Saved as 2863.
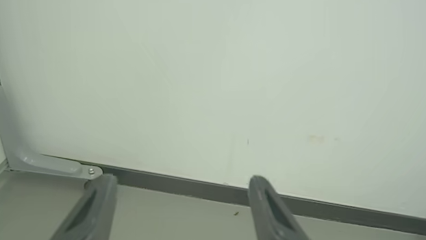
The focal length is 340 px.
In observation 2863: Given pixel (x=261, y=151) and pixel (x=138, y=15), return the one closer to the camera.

pixel (x=138, y=15)

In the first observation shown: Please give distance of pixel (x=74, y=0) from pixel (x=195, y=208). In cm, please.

around 48.6 centimeters

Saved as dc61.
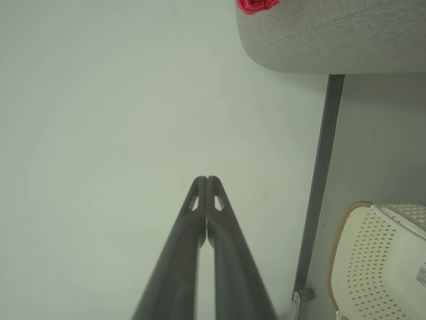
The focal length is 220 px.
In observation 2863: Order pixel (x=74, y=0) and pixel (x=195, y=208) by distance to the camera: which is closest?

pixel (x=74, y=0)

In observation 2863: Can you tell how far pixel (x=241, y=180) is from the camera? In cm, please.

around 75.6 centimeters

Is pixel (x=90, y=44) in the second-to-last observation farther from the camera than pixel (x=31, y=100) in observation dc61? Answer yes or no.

yes

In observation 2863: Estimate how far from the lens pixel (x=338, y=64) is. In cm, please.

around 61.8 centimeters

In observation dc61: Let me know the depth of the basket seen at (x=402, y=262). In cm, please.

around 45.4 centimeters

